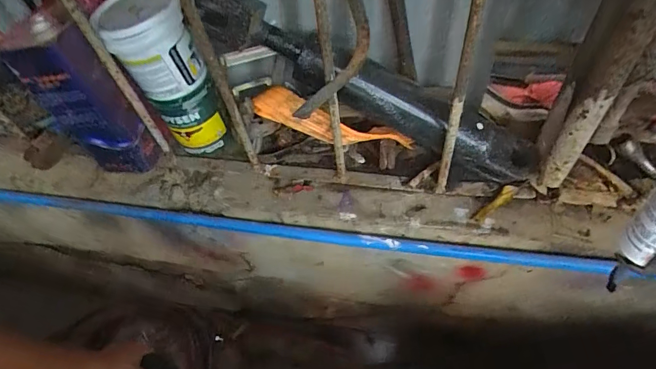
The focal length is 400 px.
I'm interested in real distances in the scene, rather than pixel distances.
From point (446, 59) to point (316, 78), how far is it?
0.799 feet

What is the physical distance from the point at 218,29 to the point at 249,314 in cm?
100.6

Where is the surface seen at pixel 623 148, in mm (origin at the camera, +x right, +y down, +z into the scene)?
(451, -55, 612)

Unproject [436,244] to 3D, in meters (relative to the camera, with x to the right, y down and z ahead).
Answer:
(0.172, 0.096, 0.641)

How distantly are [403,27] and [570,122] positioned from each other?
27.7cm

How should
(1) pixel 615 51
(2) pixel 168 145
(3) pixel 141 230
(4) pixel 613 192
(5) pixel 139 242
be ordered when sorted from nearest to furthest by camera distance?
(1) pixel 615 51 < (4) pixel 613 192 < (2) pixel 168 145 < (3) pixel 141 230 < (5) pixel 139 242

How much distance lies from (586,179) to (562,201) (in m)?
0.059

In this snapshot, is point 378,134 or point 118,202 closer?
point 378,134

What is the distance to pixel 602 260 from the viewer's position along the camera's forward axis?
59.4cm

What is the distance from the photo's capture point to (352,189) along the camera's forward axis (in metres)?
0.666

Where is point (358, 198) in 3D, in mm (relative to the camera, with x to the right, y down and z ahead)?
(50, 23, 661)

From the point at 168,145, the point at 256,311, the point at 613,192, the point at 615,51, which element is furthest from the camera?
the point at 256,311

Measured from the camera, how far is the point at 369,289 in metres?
0.898

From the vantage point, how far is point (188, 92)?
62.0 cm

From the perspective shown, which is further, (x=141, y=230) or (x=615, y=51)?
(x=141, y=230)

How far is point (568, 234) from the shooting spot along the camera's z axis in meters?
0.601

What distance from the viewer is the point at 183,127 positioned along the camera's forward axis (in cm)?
65.7

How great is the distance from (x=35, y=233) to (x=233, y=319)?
2.053 feet

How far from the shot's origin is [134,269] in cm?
112.6

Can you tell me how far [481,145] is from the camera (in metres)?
0.574

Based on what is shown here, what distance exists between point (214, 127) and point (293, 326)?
2.724ft

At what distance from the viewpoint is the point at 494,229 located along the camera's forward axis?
0.611 m

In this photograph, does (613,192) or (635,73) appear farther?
(613,192)
